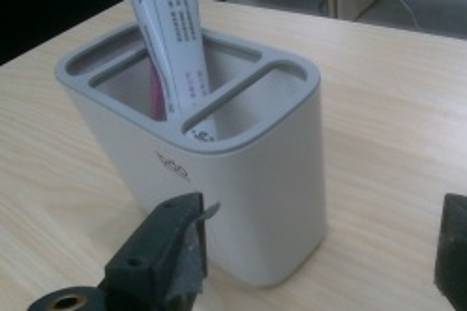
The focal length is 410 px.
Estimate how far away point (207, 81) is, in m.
0.227
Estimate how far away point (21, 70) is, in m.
0.483
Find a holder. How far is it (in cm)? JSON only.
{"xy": [244, 193], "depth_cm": 17.8}
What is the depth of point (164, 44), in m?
0.211
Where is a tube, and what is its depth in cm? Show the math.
Position in the image: (169, 25)
Edge pixels: (146, 45), (199, 32)
Size in the image = sqrt((199 - 146)**2 + (45 - 32)**2) = 55 px
Actual size ~ 2.9 cm
Depth = focal length * actual size / size in the image = 410 * 2.9 / 55 = 21.6 cm
